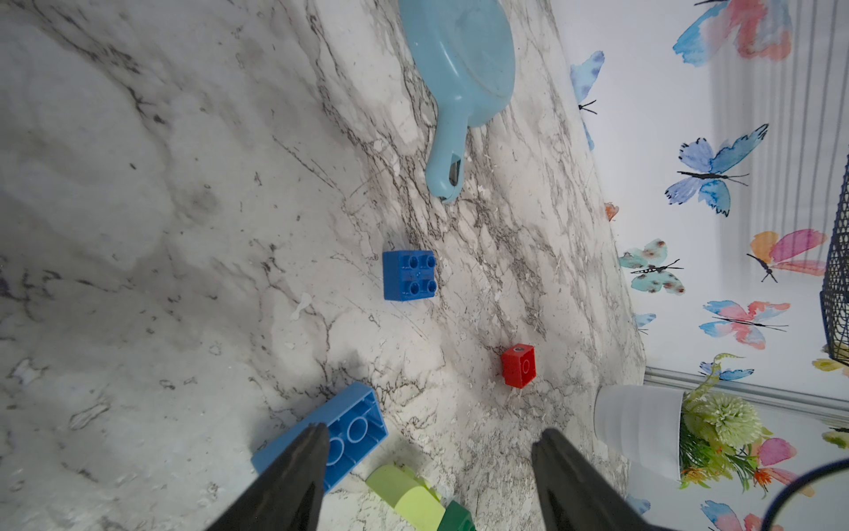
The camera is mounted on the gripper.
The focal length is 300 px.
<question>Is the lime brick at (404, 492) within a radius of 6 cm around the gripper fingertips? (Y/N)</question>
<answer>N.</answer>
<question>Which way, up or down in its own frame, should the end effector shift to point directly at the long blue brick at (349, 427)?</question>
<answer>It's down.</answer>
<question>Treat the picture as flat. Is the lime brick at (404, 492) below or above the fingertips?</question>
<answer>The lime brick at (404, 492) appears below the fingertips in the picture.</answer>
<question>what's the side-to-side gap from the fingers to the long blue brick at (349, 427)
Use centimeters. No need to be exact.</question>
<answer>Estimate: 4 cm left.</answer>
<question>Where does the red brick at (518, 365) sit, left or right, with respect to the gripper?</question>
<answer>Right, that's it.</answer>
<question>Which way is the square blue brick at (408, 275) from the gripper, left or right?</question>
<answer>left</answer>
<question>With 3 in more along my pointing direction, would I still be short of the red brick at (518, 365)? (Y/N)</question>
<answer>Y.</answer>
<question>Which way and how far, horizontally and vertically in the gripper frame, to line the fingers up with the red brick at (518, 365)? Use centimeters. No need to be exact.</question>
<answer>The gripper should go 9 cm right and 12 cm down.</answer>
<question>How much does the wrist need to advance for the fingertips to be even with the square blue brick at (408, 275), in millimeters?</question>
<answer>Looks like 114 mm.</answer>
